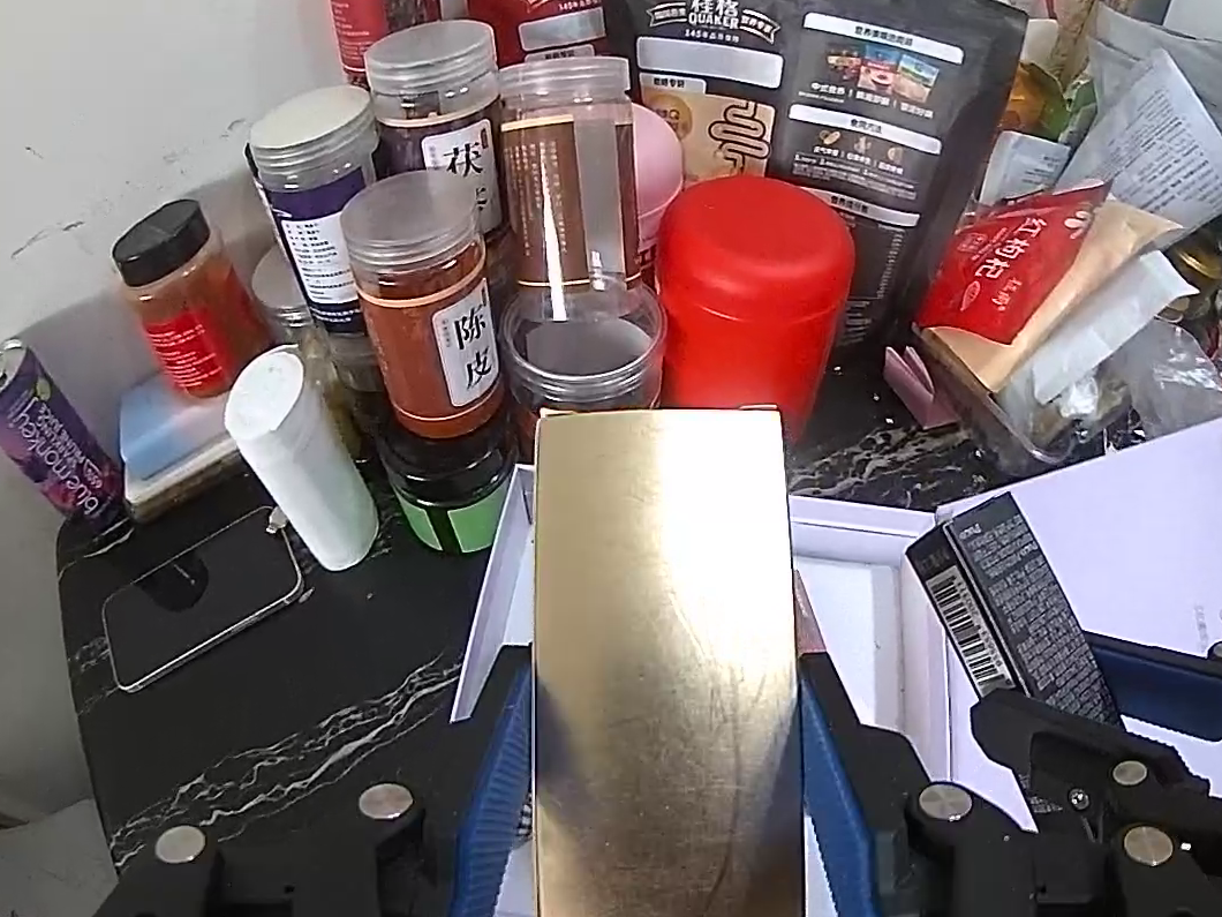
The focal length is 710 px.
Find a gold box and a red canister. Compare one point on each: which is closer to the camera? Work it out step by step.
Gold box: at (666, 683), depth ~ 10.9 cm
Red canister: at (753, 291), depth ~ 31.6 cm
Depths: 10.9 < 31.6
Answer: gold box
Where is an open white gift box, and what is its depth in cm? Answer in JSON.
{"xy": [845, 591], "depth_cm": 38.2}
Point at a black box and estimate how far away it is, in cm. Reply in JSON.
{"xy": [1001, 614], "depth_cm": 14.0}
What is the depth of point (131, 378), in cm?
37.1
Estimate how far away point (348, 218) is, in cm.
25.5
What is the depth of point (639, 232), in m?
0.337
